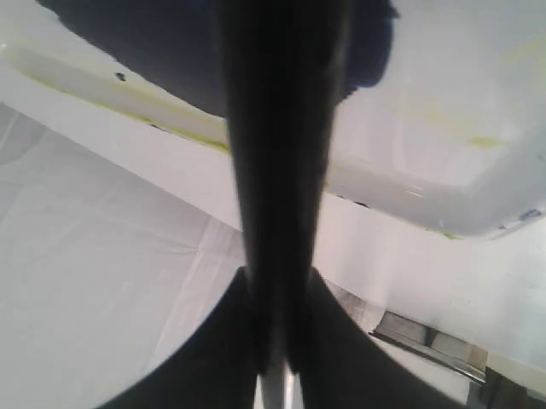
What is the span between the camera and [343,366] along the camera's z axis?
71 millimetres

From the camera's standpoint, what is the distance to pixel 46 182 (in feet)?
1.750

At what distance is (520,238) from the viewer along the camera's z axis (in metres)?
0.181

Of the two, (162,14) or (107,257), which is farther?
(107,257)

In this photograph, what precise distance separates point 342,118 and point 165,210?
54.7cm

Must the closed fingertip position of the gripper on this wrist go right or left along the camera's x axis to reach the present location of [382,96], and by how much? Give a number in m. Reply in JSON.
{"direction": "right", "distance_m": 0.029}

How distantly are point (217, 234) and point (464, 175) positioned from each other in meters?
0.605

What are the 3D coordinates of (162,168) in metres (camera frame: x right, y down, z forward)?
(-0.109, -0.017, 0.415)

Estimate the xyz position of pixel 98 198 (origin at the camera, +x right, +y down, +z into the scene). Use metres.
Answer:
(-0.239, 0.019, 0.580)

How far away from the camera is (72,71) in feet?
0.708

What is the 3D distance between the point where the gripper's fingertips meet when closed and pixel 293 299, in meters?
0.025

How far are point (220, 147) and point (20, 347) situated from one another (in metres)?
0.496

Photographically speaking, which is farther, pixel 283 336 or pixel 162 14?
pixel 162 14

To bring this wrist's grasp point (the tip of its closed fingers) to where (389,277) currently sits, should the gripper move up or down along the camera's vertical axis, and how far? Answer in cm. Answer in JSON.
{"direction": "down", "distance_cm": 6.5}

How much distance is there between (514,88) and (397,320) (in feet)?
2.893

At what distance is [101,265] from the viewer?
23.44 inches

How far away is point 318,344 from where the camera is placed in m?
0.079

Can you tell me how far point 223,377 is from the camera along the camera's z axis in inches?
2.68

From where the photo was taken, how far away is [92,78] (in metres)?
0.214

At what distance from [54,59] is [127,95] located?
4.1 cm

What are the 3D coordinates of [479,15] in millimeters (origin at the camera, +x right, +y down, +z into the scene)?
(38, -32, 79)

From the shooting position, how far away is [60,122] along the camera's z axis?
16.15 inches

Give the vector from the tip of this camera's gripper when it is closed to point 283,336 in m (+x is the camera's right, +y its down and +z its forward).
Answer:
(0.001, 0.004, -0.019)

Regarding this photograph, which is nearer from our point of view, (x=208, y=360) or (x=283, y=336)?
(x=208, y=360)

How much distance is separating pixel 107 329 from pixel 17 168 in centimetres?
26.0

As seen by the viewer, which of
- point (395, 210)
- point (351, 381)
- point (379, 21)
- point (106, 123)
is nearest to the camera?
point (351, 381)

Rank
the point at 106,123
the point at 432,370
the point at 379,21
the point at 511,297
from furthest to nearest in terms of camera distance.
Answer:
the point at 432,370, the point at 106,123, the point at 511,297, the point at 379,21
